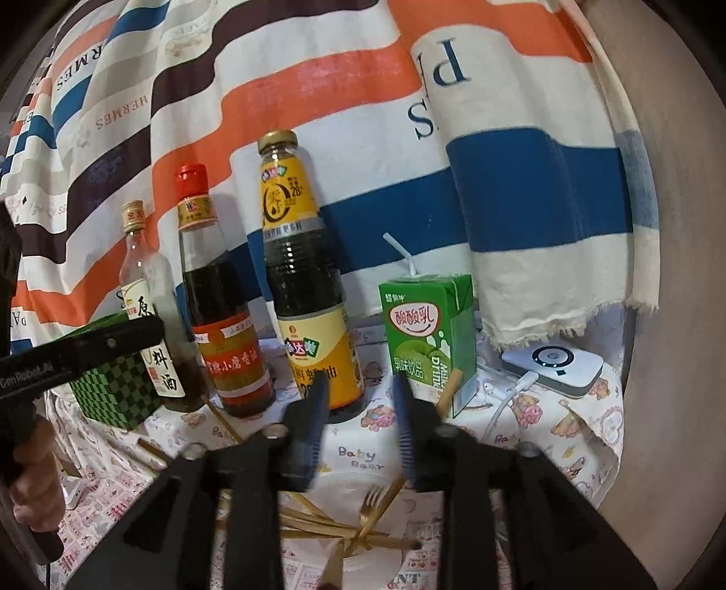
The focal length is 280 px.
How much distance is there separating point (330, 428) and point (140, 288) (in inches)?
9.55

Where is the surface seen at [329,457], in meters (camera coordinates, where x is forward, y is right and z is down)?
(0.211, -0.027, 0.128)

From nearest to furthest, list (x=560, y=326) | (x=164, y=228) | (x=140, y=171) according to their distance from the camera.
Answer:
(x=560, y=326) < (x=164, y=228) < (x=140, y=171)

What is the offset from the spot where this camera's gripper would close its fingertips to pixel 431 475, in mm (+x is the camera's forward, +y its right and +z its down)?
(-61, 19, 13)

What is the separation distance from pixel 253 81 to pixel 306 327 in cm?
22.7

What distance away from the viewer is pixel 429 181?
211 mm

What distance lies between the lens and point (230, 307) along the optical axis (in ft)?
0.777

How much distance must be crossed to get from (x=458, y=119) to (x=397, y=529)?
0.879ft

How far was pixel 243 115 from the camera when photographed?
18.8 centimetres

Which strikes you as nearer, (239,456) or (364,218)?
(239,456)

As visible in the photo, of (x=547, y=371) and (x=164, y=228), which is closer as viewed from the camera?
(x=547, y=371)

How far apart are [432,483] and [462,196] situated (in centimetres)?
14.2

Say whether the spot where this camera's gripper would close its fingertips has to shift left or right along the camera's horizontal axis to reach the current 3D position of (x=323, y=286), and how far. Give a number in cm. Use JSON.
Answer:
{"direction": "left", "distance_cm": 2.9}

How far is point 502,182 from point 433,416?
0.115 m

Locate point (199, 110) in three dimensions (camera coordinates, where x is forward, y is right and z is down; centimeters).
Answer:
(21.8, -18.5, -22.5)

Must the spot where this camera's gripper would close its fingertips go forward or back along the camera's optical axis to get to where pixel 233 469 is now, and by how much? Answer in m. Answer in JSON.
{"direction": "back", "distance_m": 0.064}

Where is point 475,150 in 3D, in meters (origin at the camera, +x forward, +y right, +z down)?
(0.119, 0.059, -0.081)

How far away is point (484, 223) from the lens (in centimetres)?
13.2

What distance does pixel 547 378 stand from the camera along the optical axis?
0.188m

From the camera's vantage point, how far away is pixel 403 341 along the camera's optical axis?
0.718ft

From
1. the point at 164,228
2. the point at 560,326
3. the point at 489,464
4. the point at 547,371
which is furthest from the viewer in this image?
the point at 164,228

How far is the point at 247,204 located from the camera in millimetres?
219

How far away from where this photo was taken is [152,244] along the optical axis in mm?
252

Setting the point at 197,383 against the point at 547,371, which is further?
the point at 197,383

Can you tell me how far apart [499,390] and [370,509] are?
148 mm

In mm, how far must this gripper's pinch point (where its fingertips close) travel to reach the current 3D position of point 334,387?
92

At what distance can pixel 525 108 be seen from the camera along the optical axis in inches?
3.91
